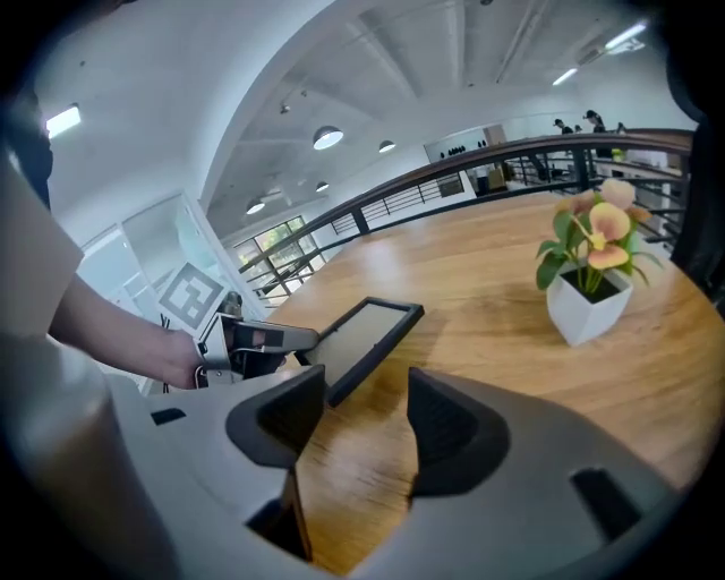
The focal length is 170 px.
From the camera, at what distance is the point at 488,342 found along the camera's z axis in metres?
0.165

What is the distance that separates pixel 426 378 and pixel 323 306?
364 mm

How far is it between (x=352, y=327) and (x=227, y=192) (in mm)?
4933

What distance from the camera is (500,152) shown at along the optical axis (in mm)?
517

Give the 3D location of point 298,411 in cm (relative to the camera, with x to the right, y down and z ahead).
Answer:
(-3.1, 5.9, 6.6)

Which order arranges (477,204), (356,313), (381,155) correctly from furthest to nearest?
(381,155)
(477,204)
(356,313)

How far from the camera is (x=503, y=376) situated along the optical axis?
0.418ft

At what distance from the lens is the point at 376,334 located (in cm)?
19.3

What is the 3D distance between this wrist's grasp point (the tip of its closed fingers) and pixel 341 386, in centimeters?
5.7

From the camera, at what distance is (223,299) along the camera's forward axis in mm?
140

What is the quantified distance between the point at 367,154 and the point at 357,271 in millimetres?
5862

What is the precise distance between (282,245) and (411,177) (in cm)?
124.8

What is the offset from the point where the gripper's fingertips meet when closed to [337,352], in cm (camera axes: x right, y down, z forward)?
(-2.6, 2.6, 8.4)

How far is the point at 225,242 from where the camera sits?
3750 mm

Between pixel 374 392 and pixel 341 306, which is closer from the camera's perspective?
pixel 374 392

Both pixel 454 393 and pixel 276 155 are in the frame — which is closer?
pixel 454 393

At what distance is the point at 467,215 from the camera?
54.8 centimetres

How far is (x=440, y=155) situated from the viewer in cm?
460.1

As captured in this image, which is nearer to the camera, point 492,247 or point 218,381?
point 218,381

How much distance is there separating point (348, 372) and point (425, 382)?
0.099m

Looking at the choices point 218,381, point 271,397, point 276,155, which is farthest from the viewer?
point 276,155

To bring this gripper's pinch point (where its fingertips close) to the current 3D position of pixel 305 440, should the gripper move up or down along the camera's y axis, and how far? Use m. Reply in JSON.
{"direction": "down", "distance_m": 0.030}

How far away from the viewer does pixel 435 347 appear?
0.195 meters

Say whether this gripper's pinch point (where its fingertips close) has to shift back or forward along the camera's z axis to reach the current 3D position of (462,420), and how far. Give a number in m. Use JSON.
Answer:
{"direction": "back", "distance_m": 0.056}

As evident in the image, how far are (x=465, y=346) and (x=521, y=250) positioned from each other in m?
0.248

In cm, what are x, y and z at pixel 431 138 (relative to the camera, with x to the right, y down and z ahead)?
(209.4, -468.4, 428.8)

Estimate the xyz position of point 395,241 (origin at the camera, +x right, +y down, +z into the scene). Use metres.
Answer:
(0.111, -0.158, 0.611)
